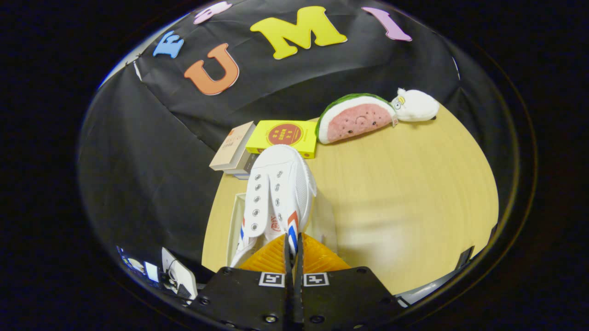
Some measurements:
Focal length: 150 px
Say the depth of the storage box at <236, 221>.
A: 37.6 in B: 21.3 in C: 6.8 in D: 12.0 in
D
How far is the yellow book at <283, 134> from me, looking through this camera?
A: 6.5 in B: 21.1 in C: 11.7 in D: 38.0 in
B
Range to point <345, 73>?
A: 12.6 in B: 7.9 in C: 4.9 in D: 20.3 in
D
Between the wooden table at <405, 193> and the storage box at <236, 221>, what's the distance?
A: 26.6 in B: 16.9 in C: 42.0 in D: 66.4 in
B
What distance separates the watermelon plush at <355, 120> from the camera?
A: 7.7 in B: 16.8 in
B
